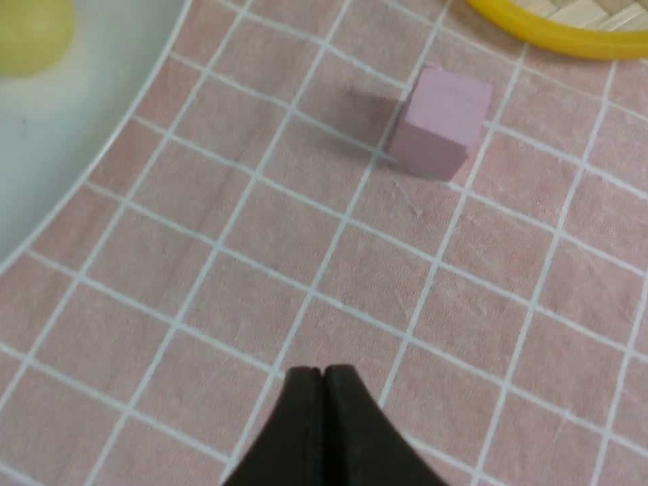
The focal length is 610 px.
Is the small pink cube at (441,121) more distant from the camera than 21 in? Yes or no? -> No.
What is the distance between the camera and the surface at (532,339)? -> Approximately 28.7 cm.
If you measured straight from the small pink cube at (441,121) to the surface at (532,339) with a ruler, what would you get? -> Approximately 10.8 cm.
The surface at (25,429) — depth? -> Approximately 24.7 cm.
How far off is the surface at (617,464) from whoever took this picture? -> Approximately 27.3 cm.
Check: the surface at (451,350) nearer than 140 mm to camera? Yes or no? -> No.
